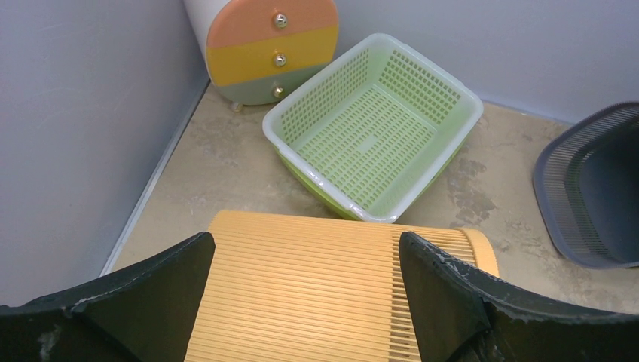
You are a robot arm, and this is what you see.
Query: How broad is the large olive-green slatted plastic container @ 367,130? Say it as you would aloud.
Result: twenty-seven centimetres
Query: From the grey slatted bin @ 586,167, how far is the large olive-green slatted plastic container @ 367,130? Say it as you would aloud.
Result: forty-six centimetres
Query: Tell me how far into the scene the large olive-green slatted plastic container @ 367,130 sits, measured from the camera. Say it as you would aloud.
Result: sixty-six centimetres
